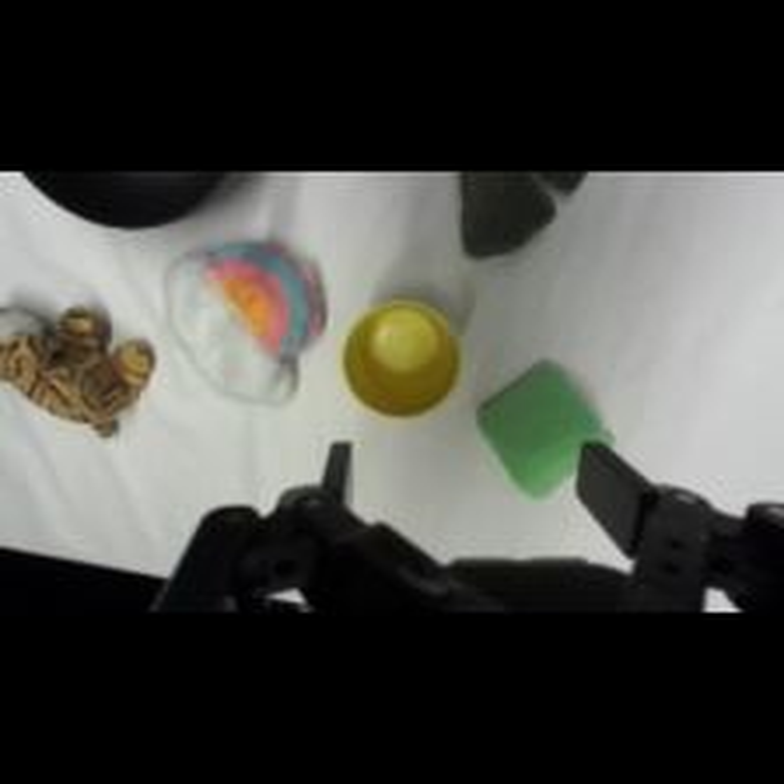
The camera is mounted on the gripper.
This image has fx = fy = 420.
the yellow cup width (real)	0.09 m
